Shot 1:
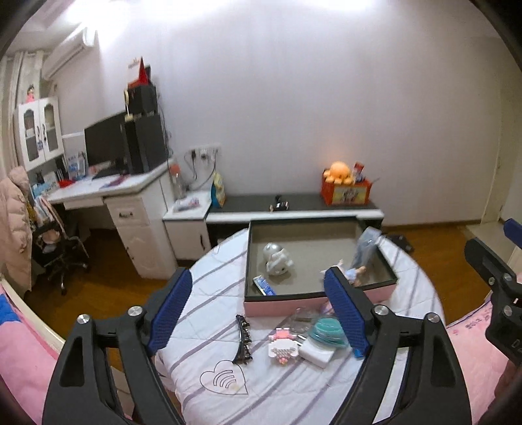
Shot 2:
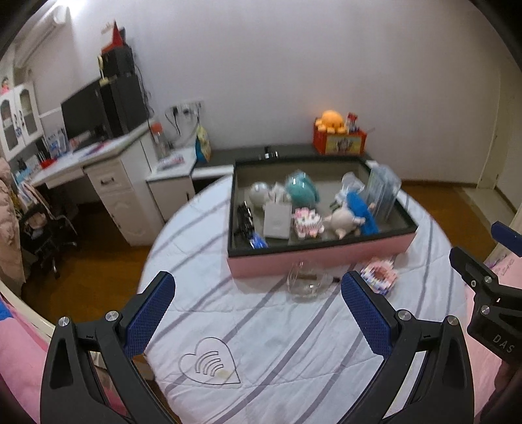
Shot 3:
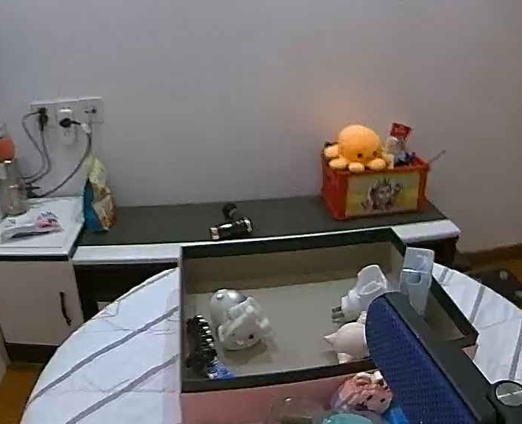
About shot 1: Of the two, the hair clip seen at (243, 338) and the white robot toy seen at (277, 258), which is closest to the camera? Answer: The hair clip
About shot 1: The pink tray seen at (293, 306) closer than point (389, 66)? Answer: Yes
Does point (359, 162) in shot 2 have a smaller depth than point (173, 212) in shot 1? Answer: Yes
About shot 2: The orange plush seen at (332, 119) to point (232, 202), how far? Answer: About 105.5 centimetres
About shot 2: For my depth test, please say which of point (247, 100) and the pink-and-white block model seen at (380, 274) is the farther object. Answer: Point (247, 100)
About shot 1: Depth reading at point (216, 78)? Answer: About 109.8 centimetres
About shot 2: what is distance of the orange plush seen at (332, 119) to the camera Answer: About 105.2 centimetres
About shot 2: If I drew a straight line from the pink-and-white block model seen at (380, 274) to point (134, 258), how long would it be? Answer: About 138.7 centimetres
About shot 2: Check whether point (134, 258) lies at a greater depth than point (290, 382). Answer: Yes
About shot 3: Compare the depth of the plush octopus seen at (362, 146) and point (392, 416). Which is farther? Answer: The plush octopus seen at (362, 146)
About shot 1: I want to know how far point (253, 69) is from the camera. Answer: About 106.4 centimetres
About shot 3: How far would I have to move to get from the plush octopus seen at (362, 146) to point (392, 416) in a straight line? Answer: About 109.0 centimetres
